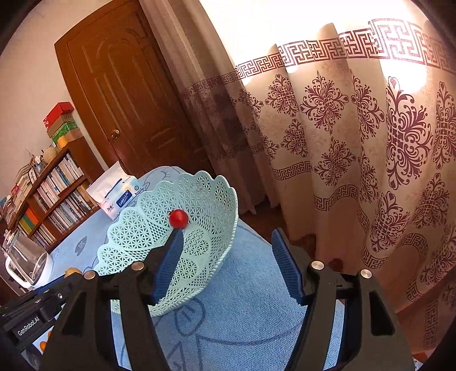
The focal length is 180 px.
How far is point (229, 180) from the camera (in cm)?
107.2
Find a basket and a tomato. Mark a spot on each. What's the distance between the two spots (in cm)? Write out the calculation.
Basket: at (211, 183), depth: about 24.1 cm
Tomato: at (179, 219), depth: about 24.4 cm
Offset in the image plane: about 7.0 cm
Depth offset = 24.4 - 24.1 = 0.3 cm
Total distance = sqrt(offset in the image plane^2 + depth offset^2) = sqrt(7.0^2 + 0.3^2) = 7.0 cm
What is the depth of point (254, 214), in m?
1.138
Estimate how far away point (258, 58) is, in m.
0.422
